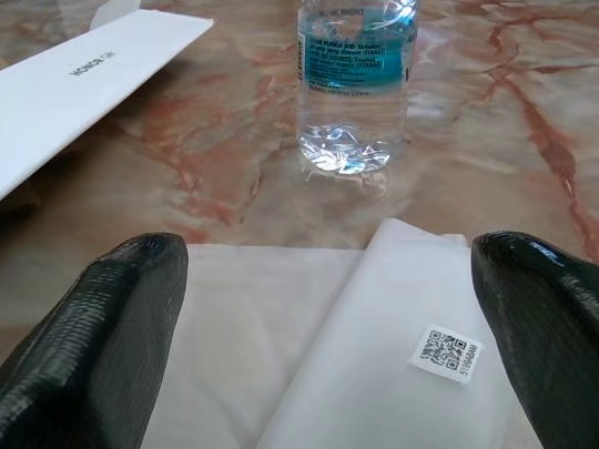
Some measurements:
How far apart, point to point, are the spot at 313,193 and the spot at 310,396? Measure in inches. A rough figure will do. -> The segment joining the spot at 313,193 and the spot at 310,396 has a length of 4 inches.
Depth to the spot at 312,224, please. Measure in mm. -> In camera coordinates, the spot at 312,224 has a depth of 189 millimeters.
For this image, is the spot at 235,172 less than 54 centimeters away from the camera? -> yep
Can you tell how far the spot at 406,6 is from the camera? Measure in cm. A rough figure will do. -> The spot at 406,6 appears at a camera distance of 18 centimeters.
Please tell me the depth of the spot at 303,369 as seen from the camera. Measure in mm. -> The spot at 303,369 lies at roughly 131 millimeters from the camera.
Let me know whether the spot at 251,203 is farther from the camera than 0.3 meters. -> nope
